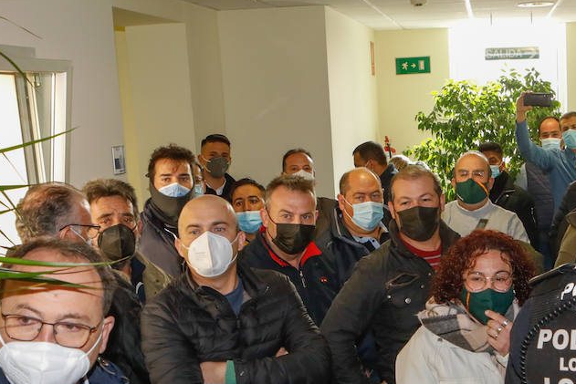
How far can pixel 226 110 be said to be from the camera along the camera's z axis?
8200 millimetres

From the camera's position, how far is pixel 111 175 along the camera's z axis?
5.82 metres

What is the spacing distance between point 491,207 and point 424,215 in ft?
4.78

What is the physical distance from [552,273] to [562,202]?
3.35 m

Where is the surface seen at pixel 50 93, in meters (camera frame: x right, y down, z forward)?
(-1.31, -0.54, 4.67)

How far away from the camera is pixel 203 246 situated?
243 cm

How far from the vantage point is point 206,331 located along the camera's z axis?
236 centimetres

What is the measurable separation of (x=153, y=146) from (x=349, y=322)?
503 centimetres

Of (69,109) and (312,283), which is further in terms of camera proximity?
(69,109)

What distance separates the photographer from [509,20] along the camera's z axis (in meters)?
10.1

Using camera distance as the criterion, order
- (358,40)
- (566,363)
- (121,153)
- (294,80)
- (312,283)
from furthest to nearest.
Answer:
(358,40) > (294,80) > (121,153) > (312,283) > (566,363)

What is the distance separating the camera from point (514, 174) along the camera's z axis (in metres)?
8.40

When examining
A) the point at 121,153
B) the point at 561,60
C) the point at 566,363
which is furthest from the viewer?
the point at 561,60

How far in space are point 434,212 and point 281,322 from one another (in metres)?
0.91

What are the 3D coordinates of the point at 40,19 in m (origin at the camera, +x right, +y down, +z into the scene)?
(-1.49, -1.04, 5.15)

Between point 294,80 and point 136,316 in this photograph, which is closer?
point 136,316

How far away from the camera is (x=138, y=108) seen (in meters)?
7.55

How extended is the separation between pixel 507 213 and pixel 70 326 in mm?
2924

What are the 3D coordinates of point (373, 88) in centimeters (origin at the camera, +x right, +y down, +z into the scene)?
(128, -150, 1130)

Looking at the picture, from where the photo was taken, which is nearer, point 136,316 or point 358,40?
point 136,316

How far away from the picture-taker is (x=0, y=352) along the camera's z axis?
1.69 m

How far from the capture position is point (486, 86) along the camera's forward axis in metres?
9.34

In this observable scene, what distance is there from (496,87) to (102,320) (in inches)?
317
